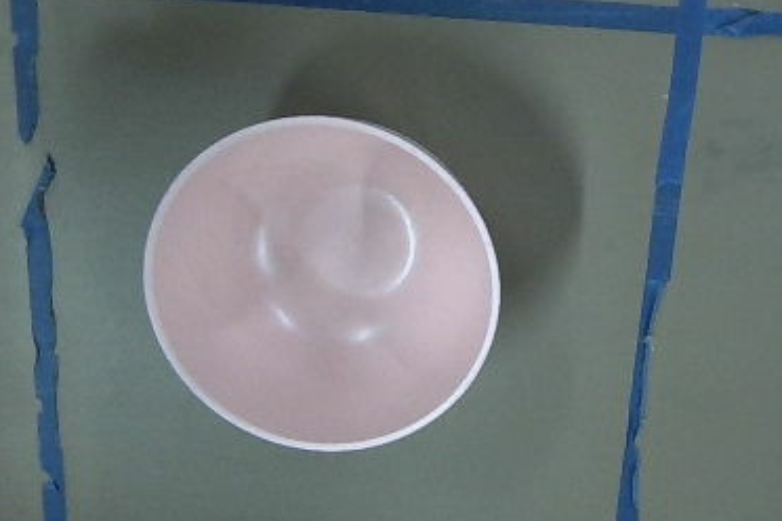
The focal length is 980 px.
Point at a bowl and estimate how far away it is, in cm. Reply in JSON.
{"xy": [324, 278], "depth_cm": 38.3}
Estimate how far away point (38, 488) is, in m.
0.412
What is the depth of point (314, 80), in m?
0.365
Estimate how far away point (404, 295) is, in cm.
38.0
